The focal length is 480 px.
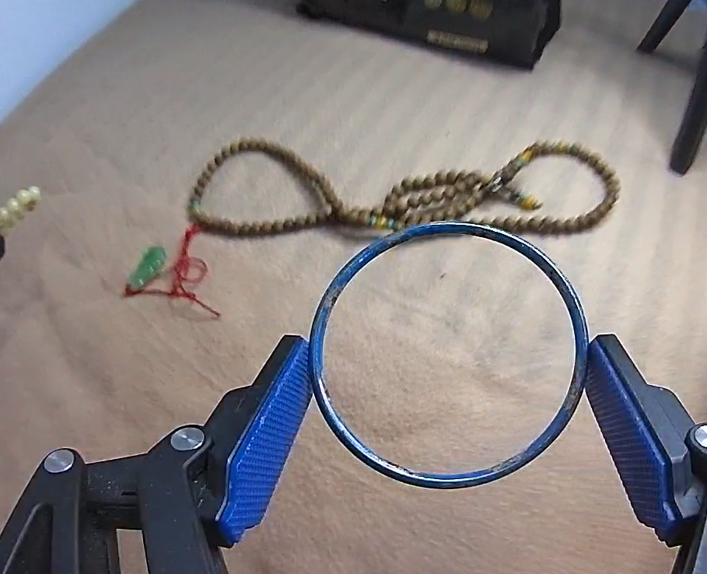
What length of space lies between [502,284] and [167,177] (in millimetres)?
224

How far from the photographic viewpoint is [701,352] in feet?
0.588

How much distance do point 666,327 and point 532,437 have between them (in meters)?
0.084

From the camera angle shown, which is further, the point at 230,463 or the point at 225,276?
the point at 225,276

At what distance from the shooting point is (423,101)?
0.961 feet

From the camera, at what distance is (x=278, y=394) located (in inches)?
3.99

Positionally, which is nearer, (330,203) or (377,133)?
(330,203)

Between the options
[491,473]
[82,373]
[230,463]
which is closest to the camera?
[230,463]

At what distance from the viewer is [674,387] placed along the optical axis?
176 millimetres

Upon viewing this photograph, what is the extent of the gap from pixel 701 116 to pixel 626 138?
5.2 centimetres

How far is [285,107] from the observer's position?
1.027 feet

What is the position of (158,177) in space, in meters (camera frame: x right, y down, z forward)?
(-0.136, -0.069, 0.303)

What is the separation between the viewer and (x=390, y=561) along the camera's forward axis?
17.1cm

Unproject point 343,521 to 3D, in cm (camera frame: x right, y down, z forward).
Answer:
(-0.8, 9.8, 18.3)

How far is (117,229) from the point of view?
0.287 m

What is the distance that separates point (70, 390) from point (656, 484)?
0.276 m

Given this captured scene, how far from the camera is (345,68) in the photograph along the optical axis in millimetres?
325

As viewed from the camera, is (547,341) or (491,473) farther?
(547,341)

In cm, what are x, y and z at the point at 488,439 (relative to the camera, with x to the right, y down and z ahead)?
(5.3, 6.5, 18.7)

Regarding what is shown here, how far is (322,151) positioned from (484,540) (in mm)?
230

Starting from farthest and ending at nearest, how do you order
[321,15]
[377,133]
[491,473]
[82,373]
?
1. [321,15]
2. [377,133]
3. [82,373]
4. [491,473]

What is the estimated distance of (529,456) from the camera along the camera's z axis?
0.105 metres

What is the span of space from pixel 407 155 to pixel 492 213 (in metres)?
0.065
